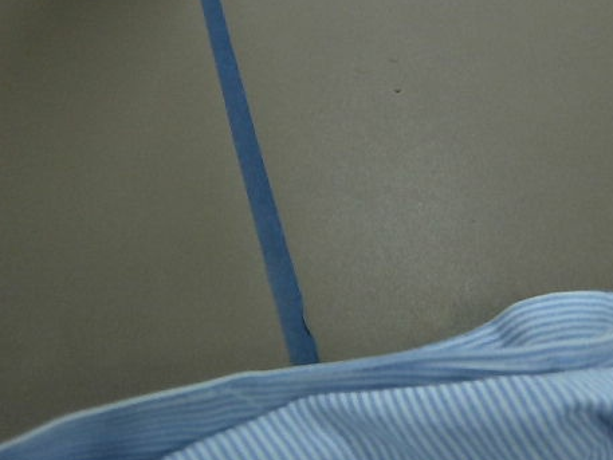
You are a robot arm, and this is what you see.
**How far into the scene is the spot at pixel [366, 339], counting from the camera? Reply in plain English.**
8.6 inches, roughly.

**What's the z-distance of the spot at pixel [264, 93] from the camera? Reply in plain English.**
Roughly 11.6 inches.

**How much distance separates the camera from the spot at pixel [550, 321]? Reply in plain English.**
The depth is 8.5 inches.

**What distance separates the spot at pixel [405, 234] from the camera? Reply in plain English.**
It's roughly 9.6 inches from the lens.

**How far away does the spot at pixel [272, 208] sit from the point where this was shot? Reply in plain English.**
Close to 10.0 inches.

**Depth of the spot at pixel [138, 334] from the viewer? Reply in plain English.**
8.7 inches or so.

**The spot at pixel [134, 242] is how far from the camera? Reply in plain English.**
I'd say 9.7 inches.

